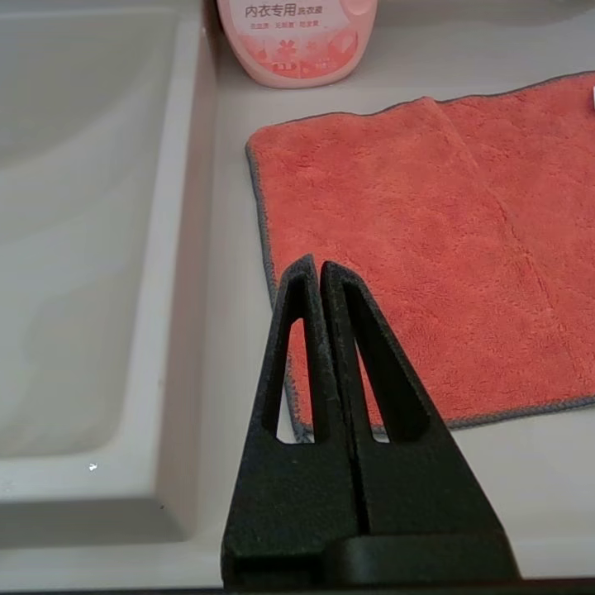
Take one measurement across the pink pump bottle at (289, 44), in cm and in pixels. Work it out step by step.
Physical span ≈ 9.0 cm
Opposite edges: (230, 44), (367, 44)
Span in pixels = 367 - 230 = 137 px
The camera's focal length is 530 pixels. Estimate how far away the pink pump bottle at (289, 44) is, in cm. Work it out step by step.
Depth = focal length × physical span / span in pixels = 530 × 9.0 / 137 = 34.8 cm
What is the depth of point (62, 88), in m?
0.37
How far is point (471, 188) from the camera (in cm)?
31.2
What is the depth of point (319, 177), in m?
0.32
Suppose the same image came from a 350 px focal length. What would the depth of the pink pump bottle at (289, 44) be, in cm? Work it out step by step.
Depth = focal length × physical span / span in pixels = 350 × 9.0 / 137 = 23.0 cm
